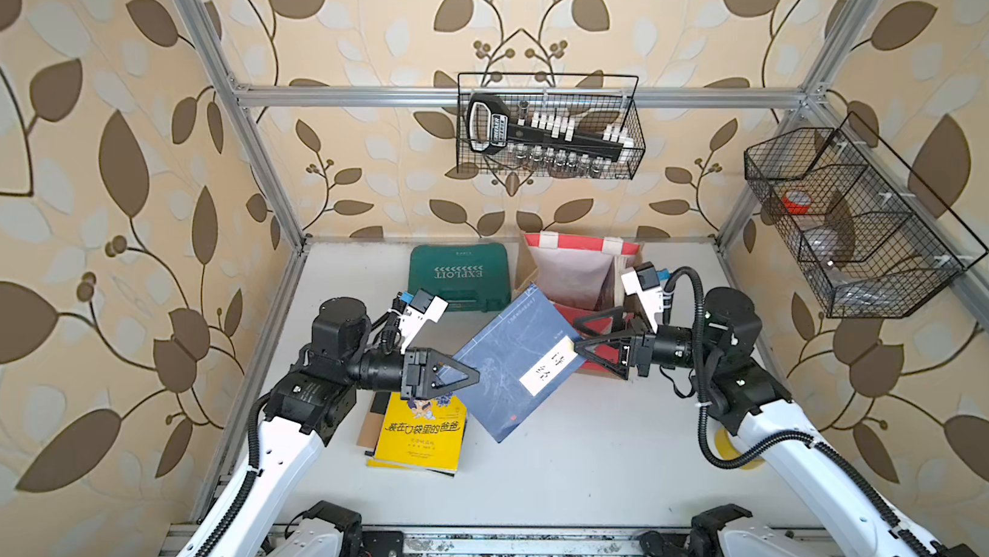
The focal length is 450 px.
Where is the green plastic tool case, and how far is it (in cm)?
(475, 276), 107.8 cm
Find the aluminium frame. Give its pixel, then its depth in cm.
(246, 96), 92.4 cm
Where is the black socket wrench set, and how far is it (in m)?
(546, 137), 0.845 m
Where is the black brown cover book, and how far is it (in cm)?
(369, 434), 79.1 cm
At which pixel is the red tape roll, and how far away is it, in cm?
(795, 201), 81.8 cm
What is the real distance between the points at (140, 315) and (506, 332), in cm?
58.6
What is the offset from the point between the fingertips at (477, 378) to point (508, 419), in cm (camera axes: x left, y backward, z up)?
-4.2, 0.2, -5.5
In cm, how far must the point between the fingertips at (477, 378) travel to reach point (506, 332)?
7.4
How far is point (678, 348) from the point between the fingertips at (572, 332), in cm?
14.2
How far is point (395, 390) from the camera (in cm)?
58.2
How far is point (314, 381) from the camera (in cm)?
53.0
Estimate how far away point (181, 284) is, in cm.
80.4
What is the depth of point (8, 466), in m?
0.521
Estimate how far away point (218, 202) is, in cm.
90.4
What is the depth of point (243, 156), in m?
1.017
